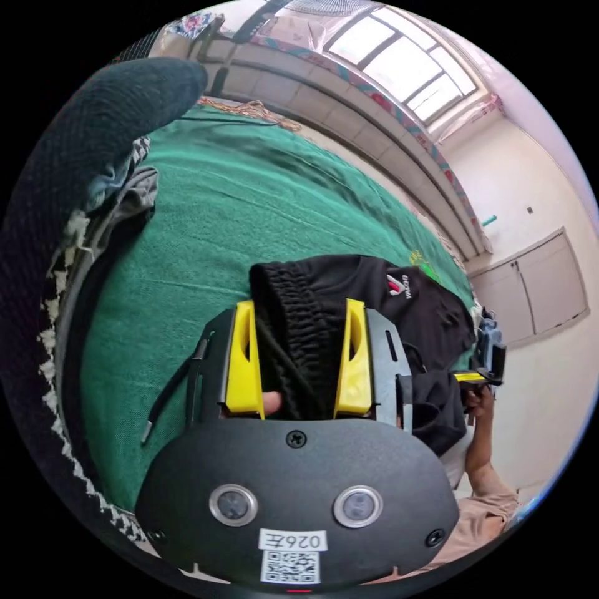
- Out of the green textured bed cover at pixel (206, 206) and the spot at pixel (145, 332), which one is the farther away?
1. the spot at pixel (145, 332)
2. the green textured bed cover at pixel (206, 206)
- 2
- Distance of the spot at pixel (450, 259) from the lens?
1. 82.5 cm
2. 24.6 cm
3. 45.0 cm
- 1
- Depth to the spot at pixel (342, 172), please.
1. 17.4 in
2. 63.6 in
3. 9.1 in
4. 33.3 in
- 1
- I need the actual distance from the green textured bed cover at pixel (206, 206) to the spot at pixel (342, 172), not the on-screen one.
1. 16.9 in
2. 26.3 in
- 1
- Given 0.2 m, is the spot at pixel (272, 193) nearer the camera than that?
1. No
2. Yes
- 1
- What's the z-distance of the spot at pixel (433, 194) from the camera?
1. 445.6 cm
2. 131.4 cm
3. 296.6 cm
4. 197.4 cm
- 2
